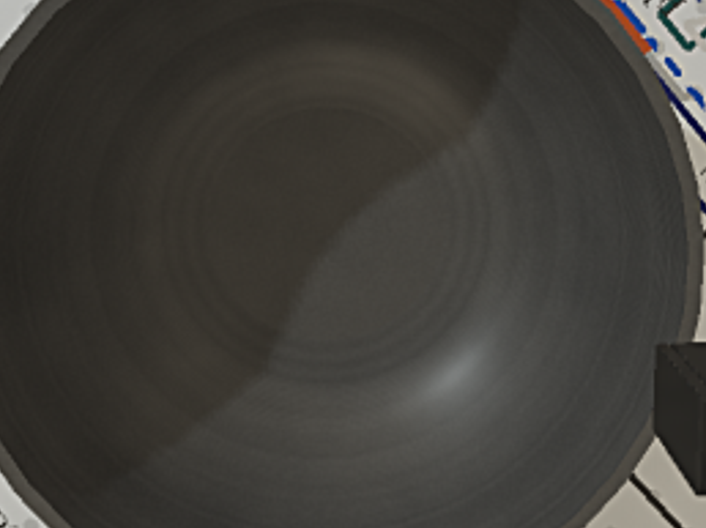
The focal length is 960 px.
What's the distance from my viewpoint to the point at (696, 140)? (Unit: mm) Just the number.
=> 213
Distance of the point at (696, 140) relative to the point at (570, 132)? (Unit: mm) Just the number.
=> 42
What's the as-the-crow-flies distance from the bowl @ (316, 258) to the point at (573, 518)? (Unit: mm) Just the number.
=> 75
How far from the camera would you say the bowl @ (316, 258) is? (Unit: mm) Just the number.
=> 212
